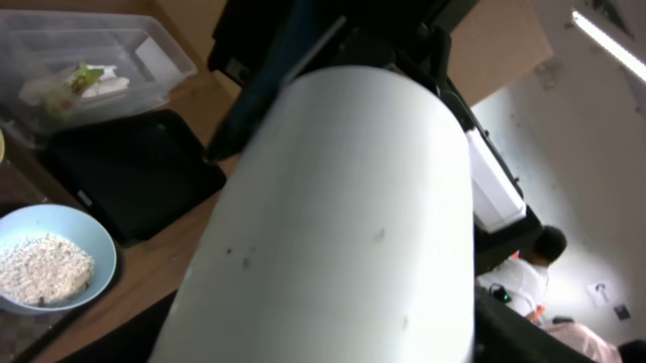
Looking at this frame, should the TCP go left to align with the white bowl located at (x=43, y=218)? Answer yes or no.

yes

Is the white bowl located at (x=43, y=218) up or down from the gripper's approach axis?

down

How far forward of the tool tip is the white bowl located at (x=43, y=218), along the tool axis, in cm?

24.1

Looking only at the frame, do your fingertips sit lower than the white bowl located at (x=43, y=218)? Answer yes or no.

yes

